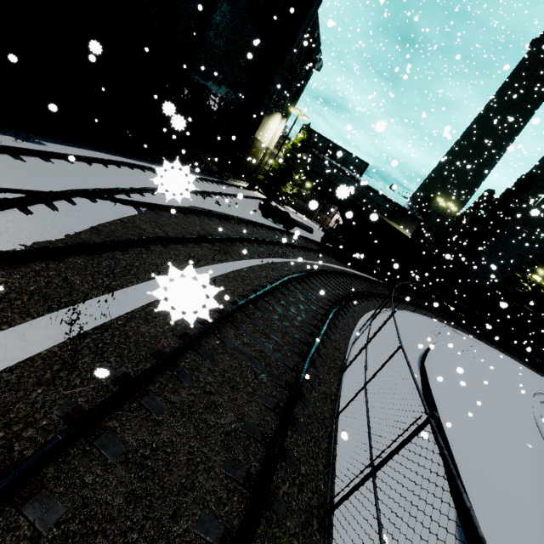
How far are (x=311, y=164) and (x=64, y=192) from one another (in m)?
34.2

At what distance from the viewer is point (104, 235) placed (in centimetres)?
647

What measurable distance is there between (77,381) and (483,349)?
2727cm

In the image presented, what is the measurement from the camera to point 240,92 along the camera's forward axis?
21469 millimetres

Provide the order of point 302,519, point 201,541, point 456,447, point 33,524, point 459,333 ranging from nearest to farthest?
1. point 33,524
2. point 201,541
3. point 302,519
4. point 456,447
5. point 459,333

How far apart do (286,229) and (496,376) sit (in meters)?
16.4

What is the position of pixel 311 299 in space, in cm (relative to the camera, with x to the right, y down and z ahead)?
(151, 105, 1038)

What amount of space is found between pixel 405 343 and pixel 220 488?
12.7 metres

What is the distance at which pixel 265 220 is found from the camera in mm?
20000

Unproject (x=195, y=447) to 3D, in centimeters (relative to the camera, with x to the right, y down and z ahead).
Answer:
(-97, 222, 344)

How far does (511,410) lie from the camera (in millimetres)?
11930

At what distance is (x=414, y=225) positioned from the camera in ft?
116

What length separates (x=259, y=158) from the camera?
3400 centimetres

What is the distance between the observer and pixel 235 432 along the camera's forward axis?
391 cm

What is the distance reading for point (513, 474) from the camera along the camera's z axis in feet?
23.4

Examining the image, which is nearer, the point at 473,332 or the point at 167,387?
the point at 167,387

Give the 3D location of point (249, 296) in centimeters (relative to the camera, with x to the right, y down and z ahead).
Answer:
(-63, 68, 762)

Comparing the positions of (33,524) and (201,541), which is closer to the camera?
(33,524)

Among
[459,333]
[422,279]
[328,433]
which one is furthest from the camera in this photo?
[422,279]

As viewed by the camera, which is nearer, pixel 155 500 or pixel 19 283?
pixel 155 500

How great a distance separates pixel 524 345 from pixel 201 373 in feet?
141

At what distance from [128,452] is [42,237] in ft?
14.6

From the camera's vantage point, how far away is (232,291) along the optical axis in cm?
750
